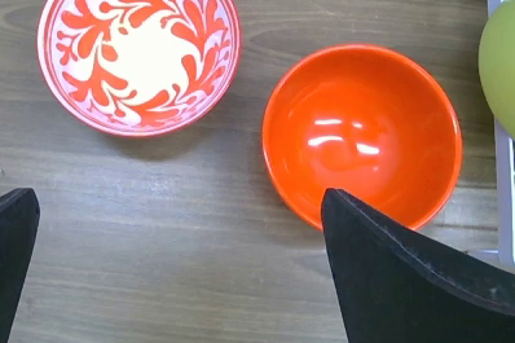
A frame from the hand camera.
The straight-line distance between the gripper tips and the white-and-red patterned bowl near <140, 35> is 0.20 m.
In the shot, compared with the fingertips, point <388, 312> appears lower.
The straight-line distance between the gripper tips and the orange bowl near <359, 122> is 0.19 m.
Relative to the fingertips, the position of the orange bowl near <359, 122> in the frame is higher.
